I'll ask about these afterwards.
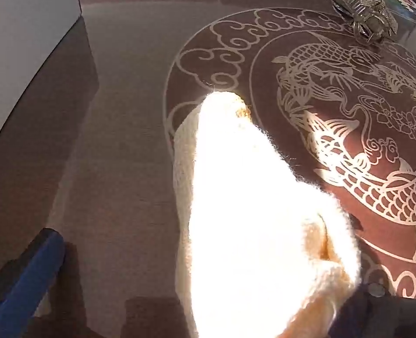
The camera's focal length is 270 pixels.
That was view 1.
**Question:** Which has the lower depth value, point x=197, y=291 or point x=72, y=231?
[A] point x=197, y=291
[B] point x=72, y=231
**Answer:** [A]

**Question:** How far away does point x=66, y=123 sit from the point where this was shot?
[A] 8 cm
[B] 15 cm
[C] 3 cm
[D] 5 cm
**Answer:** [B]

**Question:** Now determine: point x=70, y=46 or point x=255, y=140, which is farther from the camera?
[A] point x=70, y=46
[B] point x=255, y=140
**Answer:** [A]

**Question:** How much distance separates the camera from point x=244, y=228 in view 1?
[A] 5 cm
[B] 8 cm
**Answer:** [B]

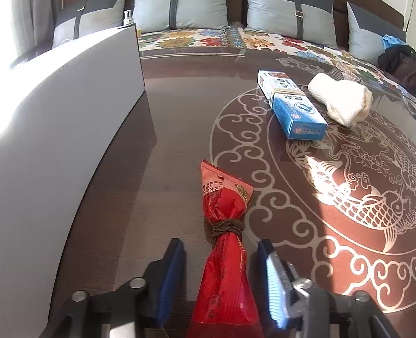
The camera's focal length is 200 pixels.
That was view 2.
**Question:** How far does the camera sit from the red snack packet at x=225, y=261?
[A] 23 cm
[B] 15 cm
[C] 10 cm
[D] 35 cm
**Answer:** [C]

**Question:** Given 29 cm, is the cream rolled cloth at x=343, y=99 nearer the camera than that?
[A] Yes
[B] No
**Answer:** [A]

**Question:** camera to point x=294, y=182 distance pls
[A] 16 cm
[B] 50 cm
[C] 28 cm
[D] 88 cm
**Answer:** [A]

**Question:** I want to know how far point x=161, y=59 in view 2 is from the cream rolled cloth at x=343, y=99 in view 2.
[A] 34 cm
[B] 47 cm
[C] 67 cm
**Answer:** [A]

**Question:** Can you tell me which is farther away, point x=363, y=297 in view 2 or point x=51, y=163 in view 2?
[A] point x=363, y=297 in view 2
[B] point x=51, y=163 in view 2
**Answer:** [B]

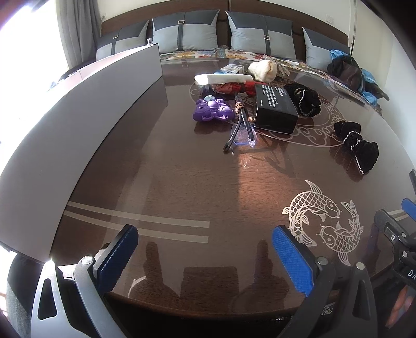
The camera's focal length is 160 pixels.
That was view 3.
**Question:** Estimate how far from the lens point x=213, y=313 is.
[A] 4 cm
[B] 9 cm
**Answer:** [B]

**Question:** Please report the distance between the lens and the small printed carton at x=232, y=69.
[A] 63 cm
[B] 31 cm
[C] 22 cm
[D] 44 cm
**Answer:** [B]

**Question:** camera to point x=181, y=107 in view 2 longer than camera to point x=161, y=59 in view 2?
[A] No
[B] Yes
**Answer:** [A]

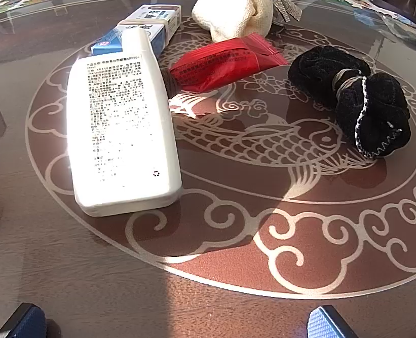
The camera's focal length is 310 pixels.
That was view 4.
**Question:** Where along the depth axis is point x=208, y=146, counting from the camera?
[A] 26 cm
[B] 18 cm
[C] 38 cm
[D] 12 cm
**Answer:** [B]

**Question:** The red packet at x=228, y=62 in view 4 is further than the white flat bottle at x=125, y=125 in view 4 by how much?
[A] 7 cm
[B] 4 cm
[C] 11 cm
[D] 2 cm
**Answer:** [B]

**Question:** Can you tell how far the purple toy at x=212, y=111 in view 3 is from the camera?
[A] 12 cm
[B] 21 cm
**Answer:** [B]

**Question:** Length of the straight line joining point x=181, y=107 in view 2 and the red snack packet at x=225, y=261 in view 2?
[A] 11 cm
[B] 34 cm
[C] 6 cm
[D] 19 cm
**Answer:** [D]

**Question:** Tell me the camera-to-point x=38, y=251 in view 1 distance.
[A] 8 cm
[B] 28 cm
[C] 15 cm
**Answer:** [A]

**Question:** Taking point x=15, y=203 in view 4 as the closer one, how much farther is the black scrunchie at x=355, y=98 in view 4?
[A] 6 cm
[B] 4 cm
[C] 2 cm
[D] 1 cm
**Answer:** [B]

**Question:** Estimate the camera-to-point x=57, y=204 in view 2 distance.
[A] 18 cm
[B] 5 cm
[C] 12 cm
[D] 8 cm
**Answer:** [C]

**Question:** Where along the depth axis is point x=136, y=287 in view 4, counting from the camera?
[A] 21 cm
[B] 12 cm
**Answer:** [B]

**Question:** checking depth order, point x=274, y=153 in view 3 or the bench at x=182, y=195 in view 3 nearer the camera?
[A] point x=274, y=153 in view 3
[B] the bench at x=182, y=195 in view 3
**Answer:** [B]

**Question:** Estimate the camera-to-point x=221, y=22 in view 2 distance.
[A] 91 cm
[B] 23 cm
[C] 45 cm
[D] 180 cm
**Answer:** [A]

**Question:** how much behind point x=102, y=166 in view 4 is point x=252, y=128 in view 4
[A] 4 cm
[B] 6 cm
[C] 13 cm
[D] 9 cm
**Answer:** [B]

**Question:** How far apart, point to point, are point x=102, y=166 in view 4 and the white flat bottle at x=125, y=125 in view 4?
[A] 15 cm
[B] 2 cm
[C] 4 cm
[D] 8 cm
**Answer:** [B]

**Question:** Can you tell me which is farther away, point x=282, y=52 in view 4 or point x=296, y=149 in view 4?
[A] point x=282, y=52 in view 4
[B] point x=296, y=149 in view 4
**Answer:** [A]

